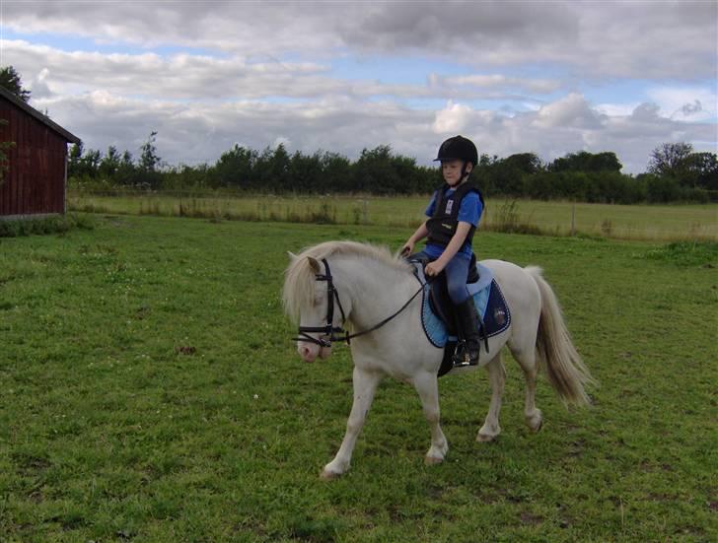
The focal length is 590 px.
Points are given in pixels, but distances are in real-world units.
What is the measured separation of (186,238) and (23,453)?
15995 millimetres

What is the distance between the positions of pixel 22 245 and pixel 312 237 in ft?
33.6

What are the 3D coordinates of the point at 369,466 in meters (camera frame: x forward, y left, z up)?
(4.85, -0.08, -1.60)

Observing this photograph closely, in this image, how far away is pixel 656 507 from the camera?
439 cm

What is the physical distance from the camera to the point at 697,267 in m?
18.1

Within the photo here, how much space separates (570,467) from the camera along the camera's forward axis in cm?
506

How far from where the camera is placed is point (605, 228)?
26828mm

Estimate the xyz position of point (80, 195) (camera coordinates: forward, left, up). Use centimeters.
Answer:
(3425, 1609, 439)

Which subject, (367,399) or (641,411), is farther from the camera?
(641,411)

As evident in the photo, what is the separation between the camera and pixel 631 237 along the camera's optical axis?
26062mm

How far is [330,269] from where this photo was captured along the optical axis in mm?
4422

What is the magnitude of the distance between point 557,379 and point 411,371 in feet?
6.60

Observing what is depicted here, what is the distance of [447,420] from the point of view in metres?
6.09

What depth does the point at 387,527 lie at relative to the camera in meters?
3.96

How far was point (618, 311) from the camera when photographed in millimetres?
11469

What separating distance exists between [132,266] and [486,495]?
10067 millimetres

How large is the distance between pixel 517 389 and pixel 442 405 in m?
1.21

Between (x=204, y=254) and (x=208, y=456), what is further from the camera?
(x=204, y=254)

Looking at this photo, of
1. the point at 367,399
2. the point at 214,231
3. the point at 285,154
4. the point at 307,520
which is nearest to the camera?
the point at 307,520

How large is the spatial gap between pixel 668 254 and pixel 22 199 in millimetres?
21600

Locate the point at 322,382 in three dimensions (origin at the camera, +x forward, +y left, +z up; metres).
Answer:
(6.94, 0.43, -1.30)

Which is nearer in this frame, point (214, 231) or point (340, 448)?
point (340, 448)

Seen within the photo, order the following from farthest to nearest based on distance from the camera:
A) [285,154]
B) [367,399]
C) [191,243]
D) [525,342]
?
1. [285,154]
2. [191,243]
3. [525,342]
4. [367,399]
